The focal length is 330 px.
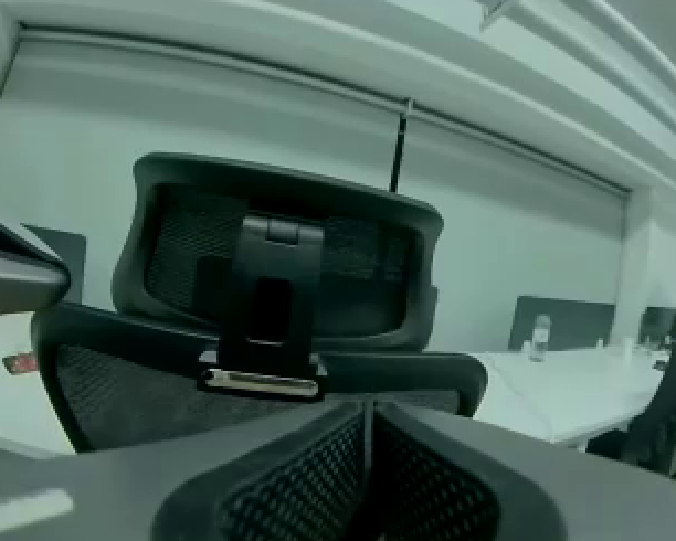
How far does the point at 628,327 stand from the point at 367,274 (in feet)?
7.270

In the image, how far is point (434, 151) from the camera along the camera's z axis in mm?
1372

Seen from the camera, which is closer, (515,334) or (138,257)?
(138,257)

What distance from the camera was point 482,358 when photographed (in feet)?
3.726

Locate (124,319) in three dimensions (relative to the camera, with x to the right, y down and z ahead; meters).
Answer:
(-0.187, 0.044, 0.273)

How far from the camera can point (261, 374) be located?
23.2 centimetres

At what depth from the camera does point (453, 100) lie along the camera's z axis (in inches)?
48.57

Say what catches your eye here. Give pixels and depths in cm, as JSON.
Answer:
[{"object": "office chair", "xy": [261, 283], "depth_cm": 22.9}]

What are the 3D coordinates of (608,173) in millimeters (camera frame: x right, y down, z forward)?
(1566, -551, 1532)

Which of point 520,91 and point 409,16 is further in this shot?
point 520,91

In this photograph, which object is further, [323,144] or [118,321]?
[323,144]

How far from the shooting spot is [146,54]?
42.42 inches

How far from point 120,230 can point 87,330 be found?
1.067 m

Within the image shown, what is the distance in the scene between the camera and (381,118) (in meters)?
1.313

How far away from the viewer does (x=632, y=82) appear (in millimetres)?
968

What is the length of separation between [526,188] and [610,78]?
65.8 cm

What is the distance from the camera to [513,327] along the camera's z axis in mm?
1217

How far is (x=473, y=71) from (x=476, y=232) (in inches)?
28.47
